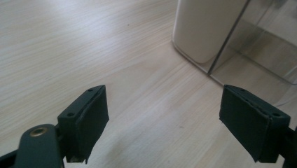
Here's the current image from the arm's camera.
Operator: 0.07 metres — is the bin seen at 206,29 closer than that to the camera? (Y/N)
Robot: N
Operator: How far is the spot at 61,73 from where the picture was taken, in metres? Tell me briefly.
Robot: About 0.167 metres from the camera.
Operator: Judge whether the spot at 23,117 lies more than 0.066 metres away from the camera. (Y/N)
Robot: Y
